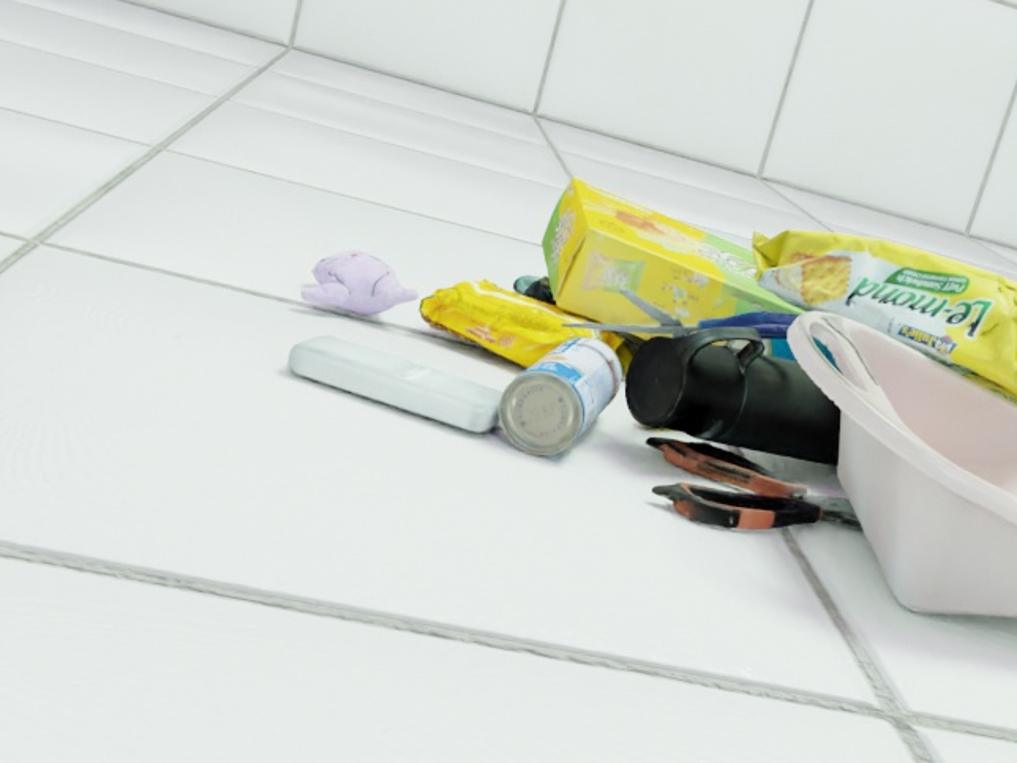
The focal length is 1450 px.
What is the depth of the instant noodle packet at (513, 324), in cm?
109.9
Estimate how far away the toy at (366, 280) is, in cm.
109.5
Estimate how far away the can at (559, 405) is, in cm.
94.2
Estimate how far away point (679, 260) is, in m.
1.148
